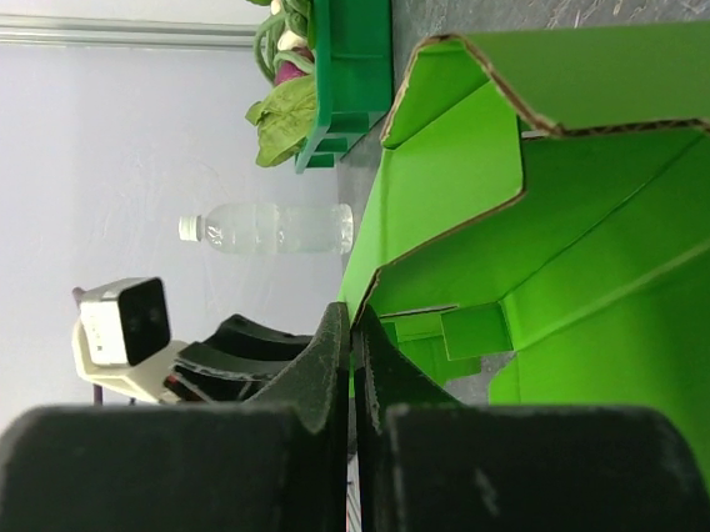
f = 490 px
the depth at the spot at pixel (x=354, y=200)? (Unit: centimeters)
About 58.9 cm.
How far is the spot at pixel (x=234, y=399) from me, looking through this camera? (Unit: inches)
About 9.7 in.
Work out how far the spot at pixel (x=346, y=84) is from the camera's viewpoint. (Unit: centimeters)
About 36.7 cm.
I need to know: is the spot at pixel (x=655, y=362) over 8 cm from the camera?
Yes.
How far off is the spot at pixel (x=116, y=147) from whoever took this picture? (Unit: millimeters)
About 752 mm.
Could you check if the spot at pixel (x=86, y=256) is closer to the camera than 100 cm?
Yes.
